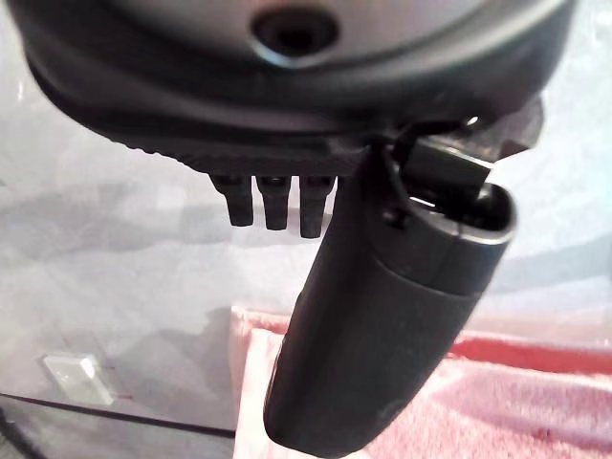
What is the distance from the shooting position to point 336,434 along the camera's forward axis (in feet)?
0.264

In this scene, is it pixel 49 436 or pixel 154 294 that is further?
pixel 49 436

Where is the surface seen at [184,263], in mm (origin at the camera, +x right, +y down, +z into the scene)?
(-115, 22, 272)

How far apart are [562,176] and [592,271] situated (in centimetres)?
7.0

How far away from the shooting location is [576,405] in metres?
0.157

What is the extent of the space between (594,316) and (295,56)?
0.265m

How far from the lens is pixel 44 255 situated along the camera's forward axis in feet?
1.046

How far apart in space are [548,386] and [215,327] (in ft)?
0.882

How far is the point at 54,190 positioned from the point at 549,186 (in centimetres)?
40.0

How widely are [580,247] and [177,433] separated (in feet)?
1.684

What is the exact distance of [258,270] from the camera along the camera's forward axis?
25.4cm

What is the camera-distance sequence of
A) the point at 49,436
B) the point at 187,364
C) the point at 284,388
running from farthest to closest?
the point at 49,436 → the point at 187,364 → the point at 284,388

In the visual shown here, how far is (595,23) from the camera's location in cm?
13.4

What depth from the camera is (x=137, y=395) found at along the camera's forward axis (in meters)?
0.399

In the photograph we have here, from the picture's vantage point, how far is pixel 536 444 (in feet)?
0.569

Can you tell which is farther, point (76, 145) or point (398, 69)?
point (76, 145)

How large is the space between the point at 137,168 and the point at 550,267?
0.317 m

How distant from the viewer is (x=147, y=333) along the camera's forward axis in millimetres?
332

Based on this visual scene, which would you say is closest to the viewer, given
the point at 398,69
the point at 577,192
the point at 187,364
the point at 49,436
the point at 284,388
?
the point at 398,69

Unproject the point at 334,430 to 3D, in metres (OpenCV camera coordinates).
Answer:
(0.008, 0.053, 0.080)

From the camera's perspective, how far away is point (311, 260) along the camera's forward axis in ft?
0.773

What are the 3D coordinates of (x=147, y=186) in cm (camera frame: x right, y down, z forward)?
(-13.5, -4.5, 24.4)

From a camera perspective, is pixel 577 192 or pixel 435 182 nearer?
pixel 435 182
